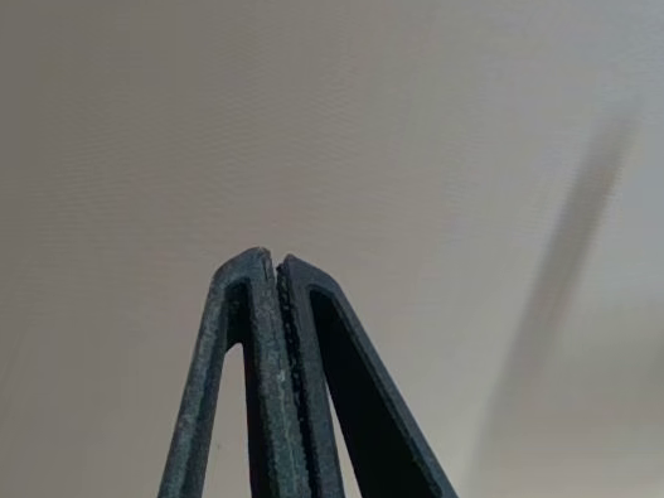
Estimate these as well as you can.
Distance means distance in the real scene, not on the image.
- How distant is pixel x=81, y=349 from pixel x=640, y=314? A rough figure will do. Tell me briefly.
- As the crow flies, pixel x=640, y=314 to pixel x=81, y=349 is 44 cm.
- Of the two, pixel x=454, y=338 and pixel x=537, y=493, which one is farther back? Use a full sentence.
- Between pixel x=454, y=338 and pixel x=537, y=493, the object deeper in the scene is pixel x=537, y=493.
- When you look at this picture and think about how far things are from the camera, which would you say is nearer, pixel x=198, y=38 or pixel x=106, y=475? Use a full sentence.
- Of pixel x=106, y=475 and pixel x=198, y=38, the one nearer the lens is pixel x=198, y=38.
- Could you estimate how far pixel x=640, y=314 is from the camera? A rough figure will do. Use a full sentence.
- Seen from the camera, pixel x=640, y=314 lies at a depth of 68 cm.
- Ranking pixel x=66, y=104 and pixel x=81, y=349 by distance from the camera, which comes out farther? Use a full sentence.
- Looking at pixel x=66, y=104 and pixel x=81, y=349, the one further back is pixel x=81, y=349.
